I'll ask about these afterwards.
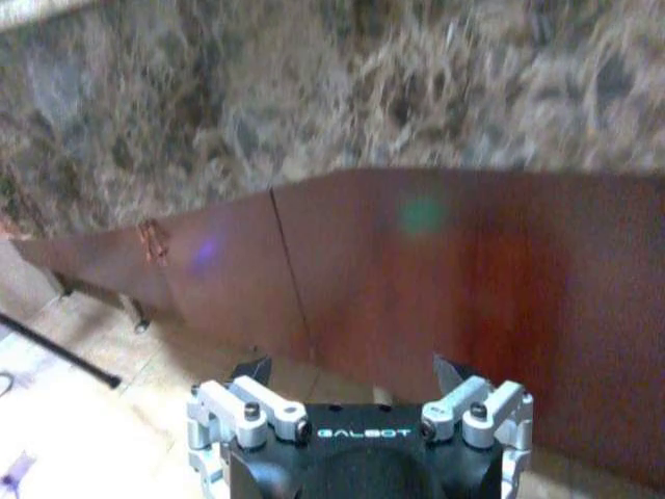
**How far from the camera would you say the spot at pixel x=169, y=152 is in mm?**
400 millimetres

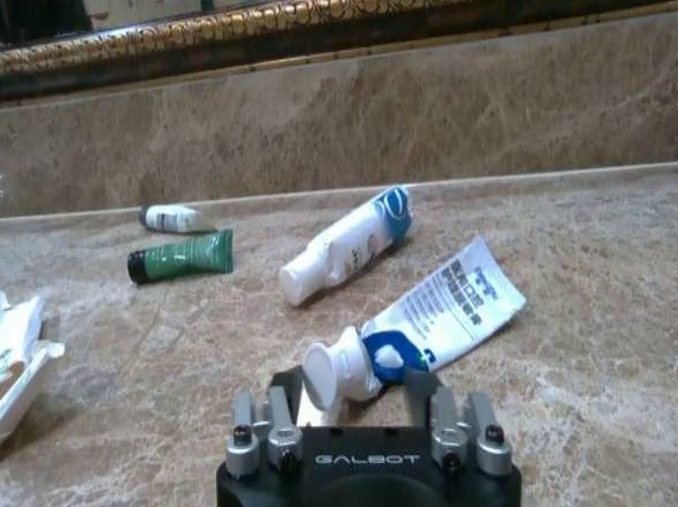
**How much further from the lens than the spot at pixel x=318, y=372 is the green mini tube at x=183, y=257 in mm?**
156 millimetres

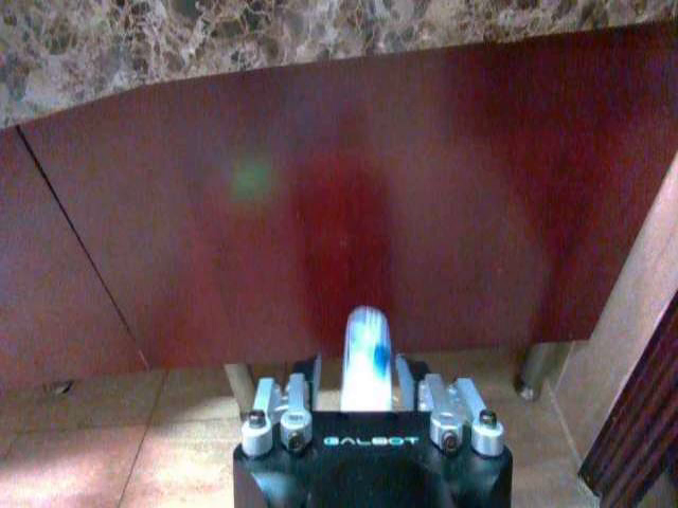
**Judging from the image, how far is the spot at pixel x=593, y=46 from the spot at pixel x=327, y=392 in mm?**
640 millimetres

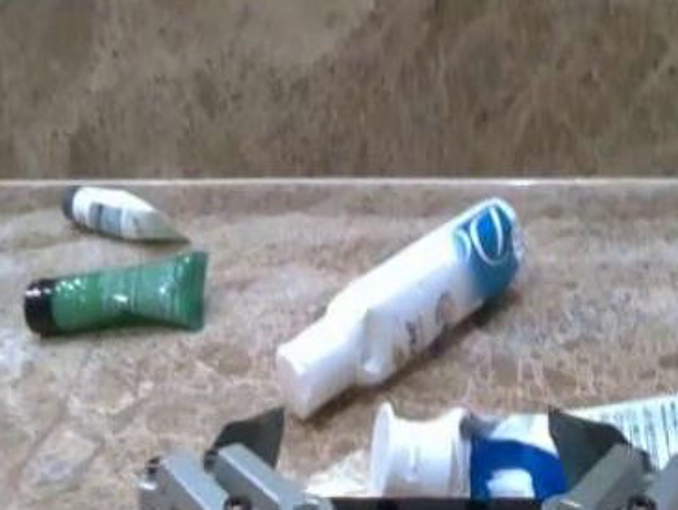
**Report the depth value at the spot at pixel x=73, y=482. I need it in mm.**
274 millimetres

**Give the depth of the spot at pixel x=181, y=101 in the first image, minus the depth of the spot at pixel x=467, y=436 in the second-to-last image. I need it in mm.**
242 millimetres

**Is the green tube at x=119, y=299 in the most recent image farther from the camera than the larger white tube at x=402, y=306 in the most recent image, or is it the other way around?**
The green tube

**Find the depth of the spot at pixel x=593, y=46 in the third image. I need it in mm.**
334 millimetres

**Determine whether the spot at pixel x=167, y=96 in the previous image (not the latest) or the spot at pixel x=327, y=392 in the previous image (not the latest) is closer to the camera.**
The spot at pixel x=167, y=96 in the previous image (not the latest)

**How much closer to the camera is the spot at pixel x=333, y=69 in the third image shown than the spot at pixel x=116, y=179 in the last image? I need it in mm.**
193 millimetres

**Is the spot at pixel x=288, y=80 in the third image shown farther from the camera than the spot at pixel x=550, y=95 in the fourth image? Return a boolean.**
False

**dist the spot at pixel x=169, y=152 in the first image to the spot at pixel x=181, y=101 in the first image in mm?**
57 millimetres

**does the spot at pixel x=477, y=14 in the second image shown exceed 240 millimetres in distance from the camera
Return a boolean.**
True

